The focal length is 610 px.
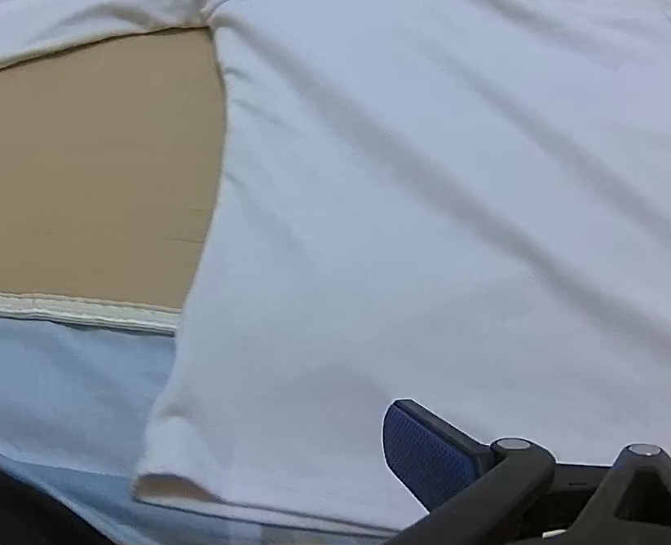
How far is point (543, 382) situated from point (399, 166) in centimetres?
16.3

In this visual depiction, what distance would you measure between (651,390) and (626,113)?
211 millimetres

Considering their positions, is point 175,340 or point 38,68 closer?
point 175,340

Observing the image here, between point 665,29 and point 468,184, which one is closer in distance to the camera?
point 468,184

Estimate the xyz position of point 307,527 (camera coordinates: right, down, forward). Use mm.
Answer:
(-9, 123, 276)

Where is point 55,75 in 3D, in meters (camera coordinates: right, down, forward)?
(-0.224, -0.165, 0.439)

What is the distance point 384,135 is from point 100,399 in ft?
0.805

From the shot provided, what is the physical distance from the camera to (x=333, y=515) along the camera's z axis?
10.97 inches

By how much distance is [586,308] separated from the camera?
0.347 m

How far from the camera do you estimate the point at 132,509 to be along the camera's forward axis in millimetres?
273

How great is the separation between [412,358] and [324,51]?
0.778 feet

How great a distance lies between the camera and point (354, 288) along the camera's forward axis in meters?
0.349

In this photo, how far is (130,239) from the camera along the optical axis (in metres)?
0.361

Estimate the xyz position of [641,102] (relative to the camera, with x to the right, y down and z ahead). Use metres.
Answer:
(0.259, -0.133, 0.438)

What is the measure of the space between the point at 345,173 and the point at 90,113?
20.1cm

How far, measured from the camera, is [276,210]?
0.369m

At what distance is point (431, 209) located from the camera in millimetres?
377

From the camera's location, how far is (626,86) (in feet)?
1.440

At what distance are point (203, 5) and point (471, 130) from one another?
0.803ft

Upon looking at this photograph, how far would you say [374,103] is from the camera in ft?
1.347
